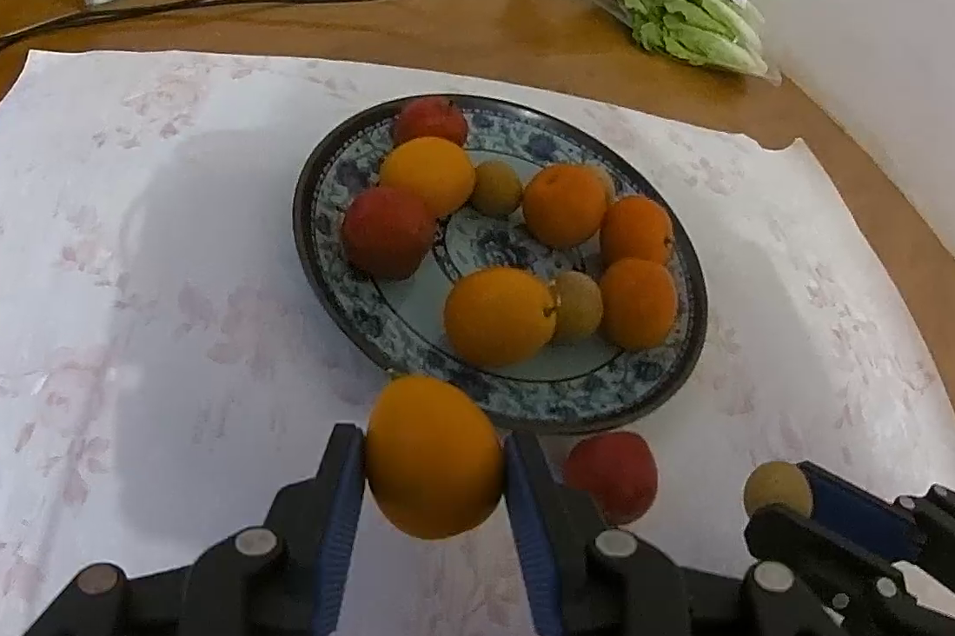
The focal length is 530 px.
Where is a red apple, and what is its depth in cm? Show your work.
Pixel: (429, 116)
Edges: (394, 121), (466, 121)
Size in pixels = 466 − 394 = 72 px
Actual size ≈ 3.0 cm
Depth = focal length × actual size / size in pixels = 530 × 3.0 / 72 = 22.1 cm
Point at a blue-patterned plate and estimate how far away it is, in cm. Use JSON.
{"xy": [588, 387], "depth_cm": 18.3}
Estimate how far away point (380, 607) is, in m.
0.134
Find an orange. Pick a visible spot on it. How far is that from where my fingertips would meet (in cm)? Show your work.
Where the fingertips would meet: at (426, 443), depth ≈ 13.1 cm
Orange: at (434, 465), depth ≈ 10.8 cm
Forward = object depth − fingertip depth = 10.8 − 13.1 = -2.3 cm
Right of the fingertips ≈ 0.2 cm
Down from the fingertips ≈ -0.1 cm
Straight-line distance = √(forward² + right² + down²) = √((-2.3)² + 0.2² + (-0.1)²) = 2.3 cm
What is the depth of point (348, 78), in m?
0.290
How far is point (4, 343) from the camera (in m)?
0.148
